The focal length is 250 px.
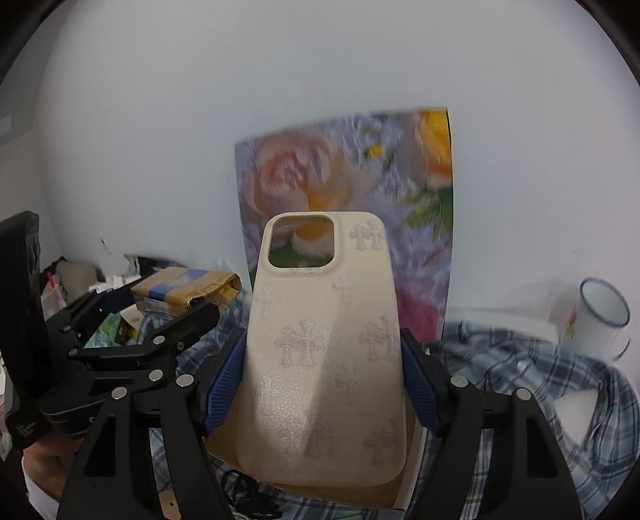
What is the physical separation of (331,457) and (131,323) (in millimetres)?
458

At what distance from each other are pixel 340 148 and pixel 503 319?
33.9 centimetres

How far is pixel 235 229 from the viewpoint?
40.2 cm

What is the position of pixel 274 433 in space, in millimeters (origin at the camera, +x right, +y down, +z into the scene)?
(-18, 67, 81)

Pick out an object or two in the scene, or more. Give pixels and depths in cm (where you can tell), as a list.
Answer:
- cream phone case (324, 344): 10.2 cm
- white enamel mug (596, 316)
- blue plaid shirt (540, 372)
- pack (188, 290)

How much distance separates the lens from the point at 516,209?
0.746 feet

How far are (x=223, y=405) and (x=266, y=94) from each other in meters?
0.346

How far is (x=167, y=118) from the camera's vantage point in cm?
33.7

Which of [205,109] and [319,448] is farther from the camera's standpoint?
[205,109]

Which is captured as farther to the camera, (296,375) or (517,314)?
(517,314)

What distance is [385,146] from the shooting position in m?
0.232

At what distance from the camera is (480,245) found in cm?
27.1

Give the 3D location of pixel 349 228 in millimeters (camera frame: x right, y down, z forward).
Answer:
(17, -22, 136)

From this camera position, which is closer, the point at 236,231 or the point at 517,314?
the point at 517,314

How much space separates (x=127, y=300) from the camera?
161 millimetres

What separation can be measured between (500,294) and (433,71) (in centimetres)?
31.2

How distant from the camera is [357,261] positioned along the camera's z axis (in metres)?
0.124

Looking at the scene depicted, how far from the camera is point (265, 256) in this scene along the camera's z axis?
129 mm
